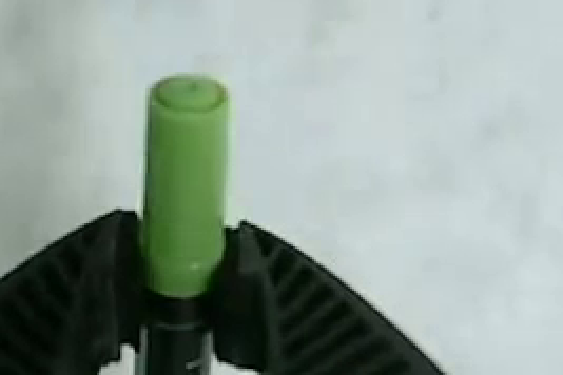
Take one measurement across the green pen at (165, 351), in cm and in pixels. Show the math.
True size ≈ 1.0 cm
Endpoints: (140, 350), (210, 353)
Size in the image = sqrt((210 - 140)^2 + (353 - 350)^2) = 70 px
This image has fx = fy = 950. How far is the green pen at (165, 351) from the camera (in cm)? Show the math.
Depth = focal length * true size / size in the image = 950 * 1.0 / 70 = 13.6 cm
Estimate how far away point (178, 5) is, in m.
0.205
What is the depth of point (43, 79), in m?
0.212
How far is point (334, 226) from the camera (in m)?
0.219
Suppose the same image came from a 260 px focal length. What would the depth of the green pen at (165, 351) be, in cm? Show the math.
Depth = focal length * true size / size in the image = 260 * 1.0 / 70 = 3.7 cm
